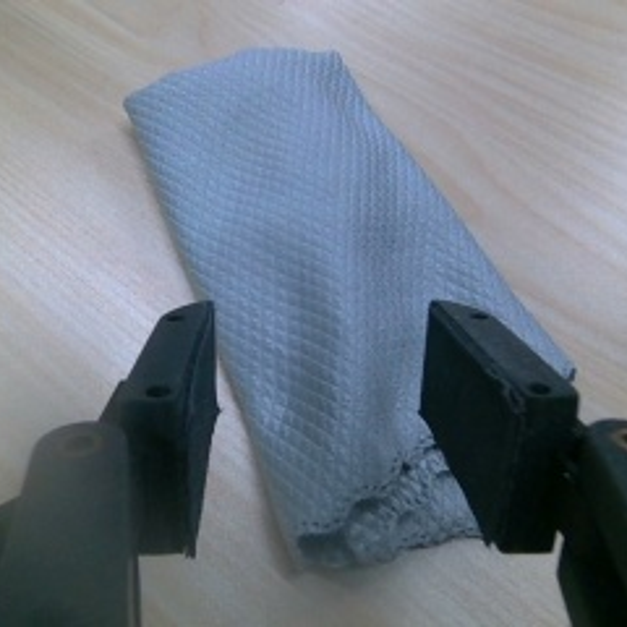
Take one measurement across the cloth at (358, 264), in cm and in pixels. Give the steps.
Real size ≈ 13.8 cm
Opposite edges: (279, 51), (459, 536)
Size in pixels = √((459 − 279)² + (536 − 51)²) = 517 px
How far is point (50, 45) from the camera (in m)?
0.188
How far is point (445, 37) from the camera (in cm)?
20.5
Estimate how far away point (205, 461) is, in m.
0.085
